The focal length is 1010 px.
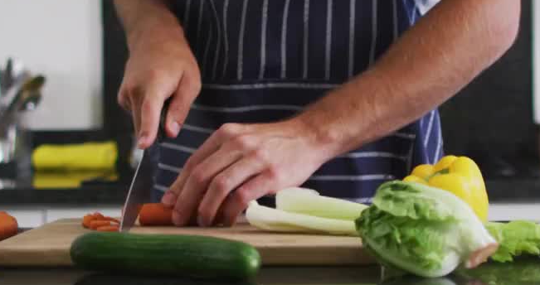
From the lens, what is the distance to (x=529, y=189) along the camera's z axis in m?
1.96

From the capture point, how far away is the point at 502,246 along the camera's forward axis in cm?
88

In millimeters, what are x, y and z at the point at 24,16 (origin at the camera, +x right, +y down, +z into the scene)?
(-631, -327, 2687)

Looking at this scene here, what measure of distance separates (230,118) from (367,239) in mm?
508

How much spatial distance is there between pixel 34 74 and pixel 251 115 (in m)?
1.53

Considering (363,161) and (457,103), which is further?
(457,103)

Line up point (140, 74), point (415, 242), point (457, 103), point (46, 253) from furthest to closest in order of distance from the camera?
1. point (457, 103)
2. point (140, 74)
3. point (46, 253)
4. point (415, 242)

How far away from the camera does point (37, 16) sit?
268 centimetres

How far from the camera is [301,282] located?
0.83 m

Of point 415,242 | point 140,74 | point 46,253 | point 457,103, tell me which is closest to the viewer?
point 415,242

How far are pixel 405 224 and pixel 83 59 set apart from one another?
6.56ft

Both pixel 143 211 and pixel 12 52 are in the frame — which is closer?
pixel 143 211

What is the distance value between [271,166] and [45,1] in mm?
1817

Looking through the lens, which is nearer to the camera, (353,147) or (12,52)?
(353,147)

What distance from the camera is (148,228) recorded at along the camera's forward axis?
1077 mm

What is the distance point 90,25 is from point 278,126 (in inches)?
67.7

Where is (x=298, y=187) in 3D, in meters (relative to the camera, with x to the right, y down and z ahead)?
(0.03, 0.05, 1.09)

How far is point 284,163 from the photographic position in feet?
3.33

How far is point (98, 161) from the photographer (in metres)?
2.43

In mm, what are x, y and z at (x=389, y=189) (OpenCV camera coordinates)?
(96, 38, 812)

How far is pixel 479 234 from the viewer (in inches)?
31.5

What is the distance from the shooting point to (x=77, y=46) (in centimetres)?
268

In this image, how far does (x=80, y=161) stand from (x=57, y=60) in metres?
0.38
